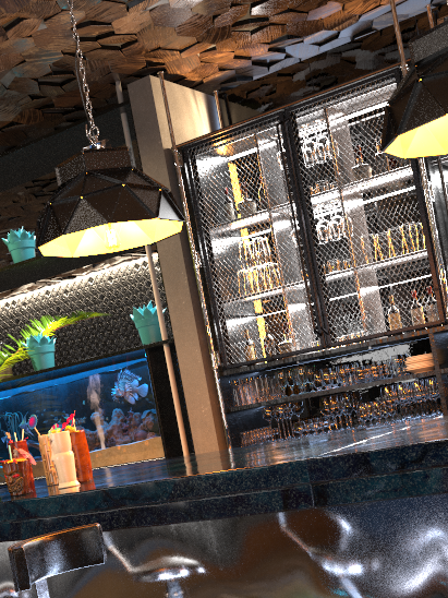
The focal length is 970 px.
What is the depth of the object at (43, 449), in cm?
390.3
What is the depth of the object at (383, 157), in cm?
586.0
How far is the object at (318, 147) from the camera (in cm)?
614.2
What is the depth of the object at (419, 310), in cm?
586.6
